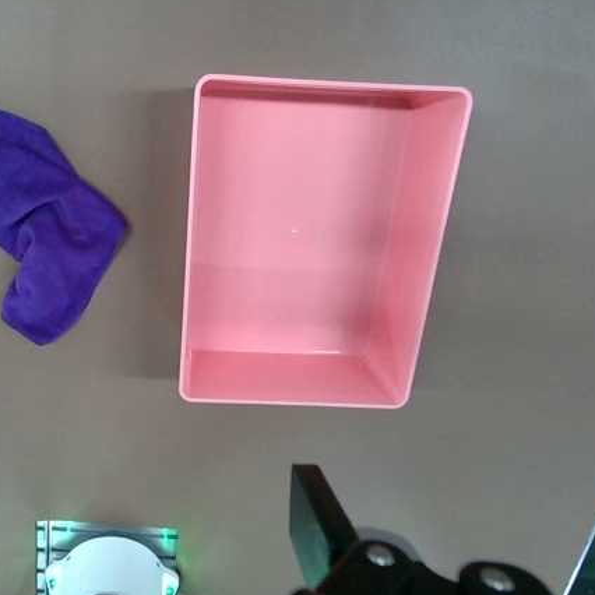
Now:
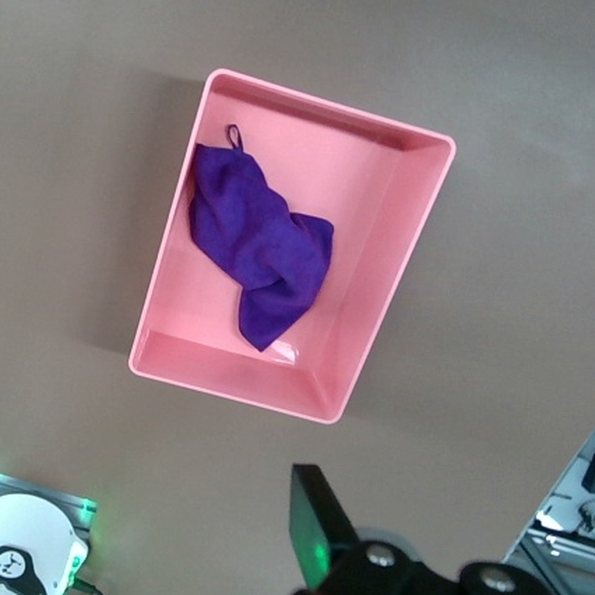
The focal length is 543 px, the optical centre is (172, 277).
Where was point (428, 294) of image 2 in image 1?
[470, 249]
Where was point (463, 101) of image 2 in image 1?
[464, 43]
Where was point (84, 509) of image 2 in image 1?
[165, 537]
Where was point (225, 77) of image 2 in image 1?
[214, 81]
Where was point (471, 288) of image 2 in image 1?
[514, 233]
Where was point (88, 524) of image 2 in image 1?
[173, 551]
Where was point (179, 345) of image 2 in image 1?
[225, 359]
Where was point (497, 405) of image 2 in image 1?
[568, 346]
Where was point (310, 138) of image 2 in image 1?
[313, 119]
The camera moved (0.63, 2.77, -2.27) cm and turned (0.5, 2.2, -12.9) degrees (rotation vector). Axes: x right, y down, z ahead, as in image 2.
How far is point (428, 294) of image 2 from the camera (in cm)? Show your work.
Match in image 1: (470, 249)
Lens distortion: small
Without the rotation = (470, 249) rotated by (-0.5, -2.2, 12.9) degrees = (442, 318)
Disparity in y = 318 − 294 = 24 px
Pixels from centre = 318 − 277 = 41 px
Depth = (focal length × move down − pixels from centre × move ahead) ÷ disparity = (543 × 2.77 − 41 × (-2.27)) ÷ 24 = (1504.11 − (-93.07)) ÷ 24 = 1597.18 ÷ 24 = 66.5 cm
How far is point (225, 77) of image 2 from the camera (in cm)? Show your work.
Match in image 1: (214, 81)
Lens distortion: small
Without the rotation = (214, 81) rotated by (-0.5, -2.2, 12.9) degrees = (235, 99)
Disparity in y = 99 − 77 = 22 px
Pixels from centre = 99 − 277 = -178 px
Depth = (focal length × move down − pixels from centre × move ahead) ÷ disparity = (543 × 2.77 − (-178) × (-2.27)) ÷ 22 = (1504.11 − 404.06) ÷ 22 = 1100.05 ÷ 22 = 50.0 cm
